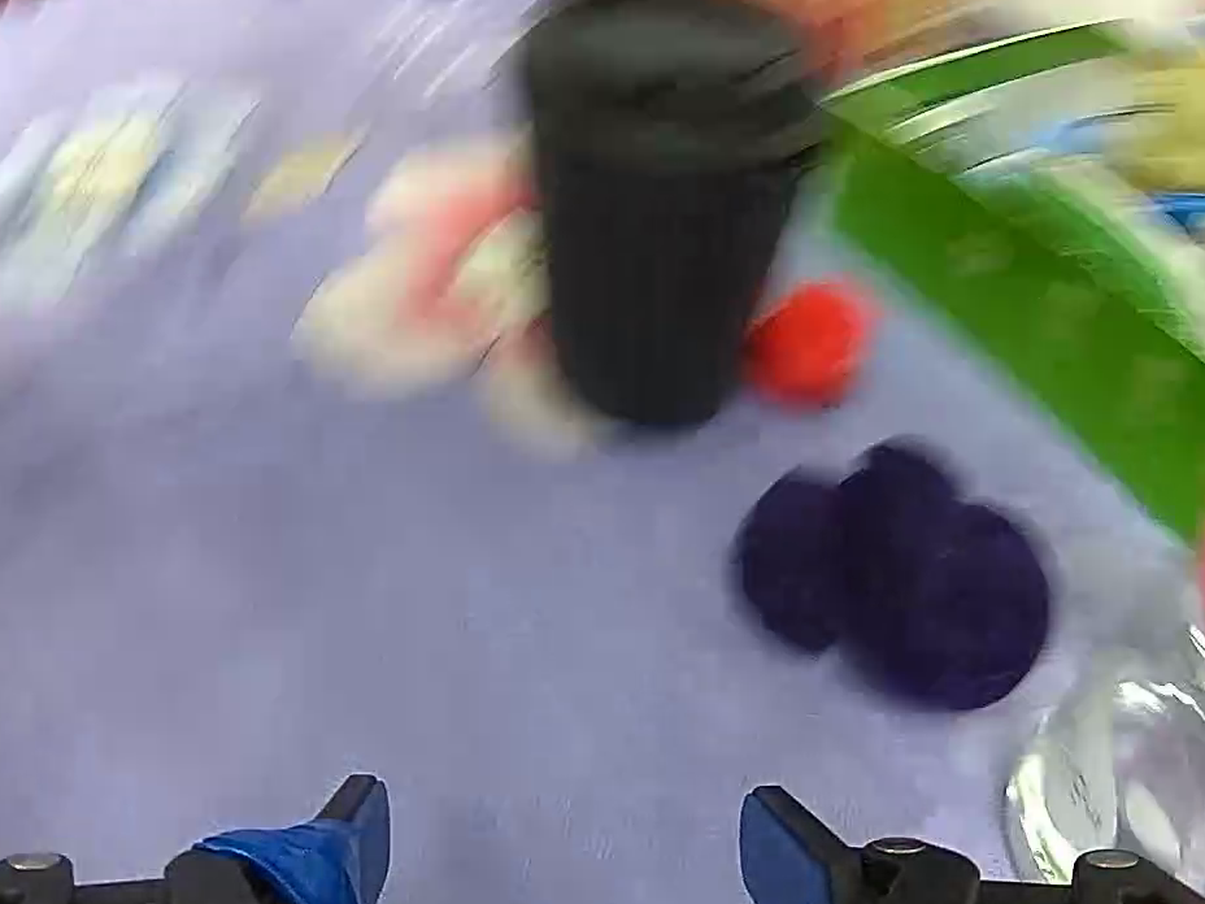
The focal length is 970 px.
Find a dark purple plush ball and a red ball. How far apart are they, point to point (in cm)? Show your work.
Dark purple plush ball: pixel (784, 556), depth ≈ 25.6 cm
Red ball: pixel (807, 351), depth ≈ 28.9 cm
Gap in the image plane ≈ 6.6 cm
Depth gap = 28.9 − 25.6 = 3.3 cm
Total distance = √(gap in the image plane² + depth gap²) = √(6.6² + 3.3²) = 7.4 cm
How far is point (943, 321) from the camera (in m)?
0.320
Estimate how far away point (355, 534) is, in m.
0.271
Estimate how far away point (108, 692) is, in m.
0.236
